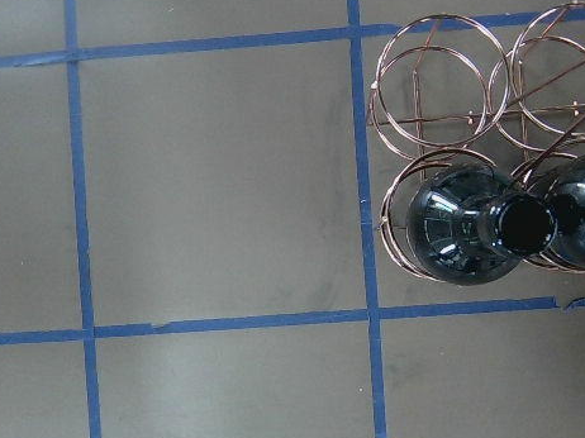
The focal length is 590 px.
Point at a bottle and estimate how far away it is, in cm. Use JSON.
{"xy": [472, 227], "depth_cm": 28.4}
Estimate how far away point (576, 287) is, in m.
0.491
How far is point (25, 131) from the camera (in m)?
0.503
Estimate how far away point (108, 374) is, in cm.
50.4
